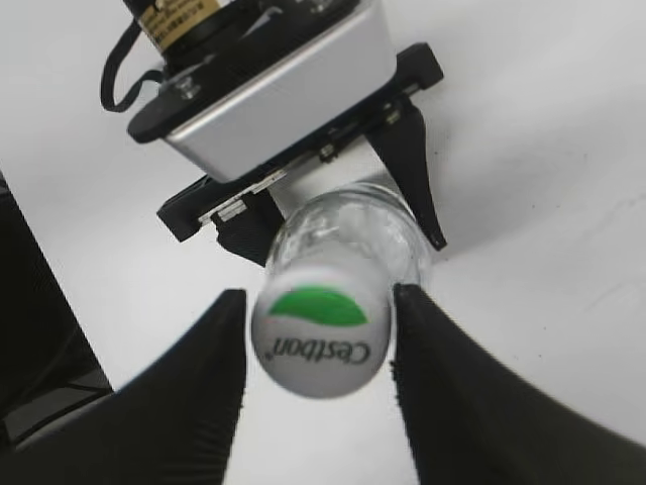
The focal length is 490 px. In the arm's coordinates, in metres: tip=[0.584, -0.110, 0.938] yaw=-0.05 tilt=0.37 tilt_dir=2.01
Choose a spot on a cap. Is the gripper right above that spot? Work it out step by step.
Cap: pixel (321, 338)
Where the gripper would land: (320, 328)
Error right in the picture ≈ 0.002 m
Error up in the picture ≈ 0.002 m
Picture right, in the arm's axes = (cos(yaw), sin(yaw)) = (cos(-0.05), sin(-0.05)) = (0.999, -0.050)
Picture up, in the arm's axes = (-sin(yaw), cos(yaw)) = (0.050, 0.999)
Move = error right * picture right + error up * picture up = 0.002 * (0.999, -0.050) + 0.002 * (0.050, 0.999) = (0.002, 0.002) m
Target = tip + move = (0.584, -0.110) + (0.002, 0.002) = (0.586, -0.108) m
Distance to move = sqrt(0.002^2 + 0.002^2) = 0.003 m
Lined up (within 0.02 m)? 0.003 < 0.02, so yes
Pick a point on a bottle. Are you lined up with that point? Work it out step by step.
Bottle: pixel (348, 232)
Where the gripper would land: (320, 328)
Error right in the picture ≈ 0.003 m
Error up in the picture ≈ 0.019 m
Picture right, in the arm's axes = (cos(yaw), sin(yaw)) = (cos(-0.05), sin(-0.05)) = (0.999, -0.050)
Picture up, in the arm's axes = (-sin(yaw), cos(yaw)) = (0.050, 0.999)
Move = error right * picture right + error up * picture up = 0.003 * (0.999, -0.050) + 0.019 * (0.050, 0.999) = (0.004, 0.019) m
Target = tip + move = (0.584, -0.110) + (0.004, 0.019) = (0.588, -0.091) m
Distance to move = sqrt(0.004^2 + 0.019^2) = 0.019 m
Lined up (within 0.02 m)? 0.019 < 0.02, so yes
